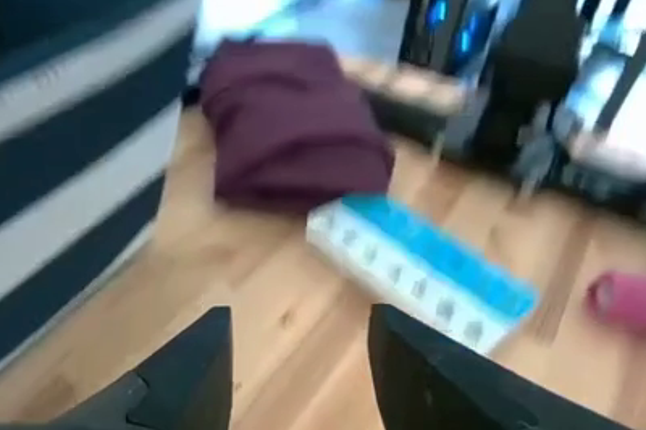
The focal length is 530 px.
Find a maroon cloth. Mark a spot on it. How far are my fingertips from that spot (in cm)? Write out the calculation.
Where the fingertips would meet: pixel (307, 330), depth ≈ 11.0 cm
Maroon cloth: pixel (288, 120), depth ≈ 52.1 cm
Ahead = object depth - fingertip depth = 52.1 - 11.0 = 41.1 cm
Right of the fingertips ≈ 1.9 cm
Down from the fingertips ≈ -13.6 cm
Distance = √(ahead² + right² + down²) = √(41.1² + 1.9² + (-13.6)²) = 43.3 cm
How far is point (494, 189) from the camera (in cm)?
58.9
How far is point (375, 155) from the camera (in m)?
0.52
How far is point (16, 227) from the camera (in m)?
0.30
